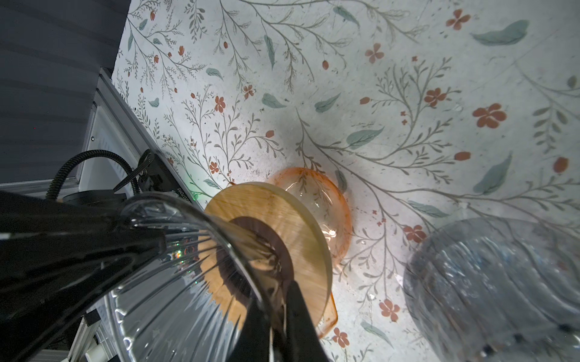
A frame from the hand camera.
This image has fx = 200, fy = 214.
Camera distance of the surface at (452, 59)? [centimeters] Estimated at 14.9 cm.
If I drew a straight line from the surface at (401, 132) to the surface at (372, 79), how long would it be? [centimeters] Best guess: 4.9 cm.
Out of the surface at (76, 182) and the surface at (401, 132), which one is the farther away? It would be the surface at (76, 182).
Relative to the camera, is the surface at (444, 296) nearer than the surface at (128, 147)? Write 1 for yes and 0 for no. 1
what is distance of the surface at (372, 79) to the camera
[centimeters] The camera is 17.5 cm from the surface at (372, 79).
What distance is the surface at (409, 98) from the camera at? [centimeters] Around 16.4 cm.
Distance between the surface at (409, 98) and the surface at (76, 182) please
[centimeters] They're about 69.6 cm apart.
